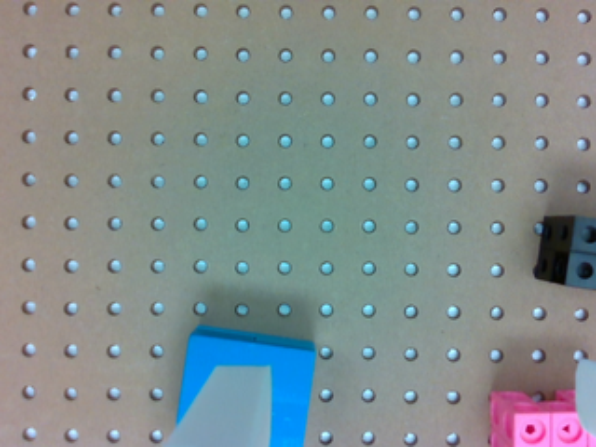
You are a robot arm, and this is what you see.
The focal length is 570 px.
how far away is the spot at pixel (56, 334) from the blue block at (291, 384)
Roughly is fine. Don't use digits. -> one hundred forty-four millimetres
How far from the camera would you say the blue block at (291, 384) is? Roughly is fine. Don't use digits. -> three hundred thirteen millimetres
quick q: the spot at pixel (548, 276) under 600 millimetres from the cam? -> yes
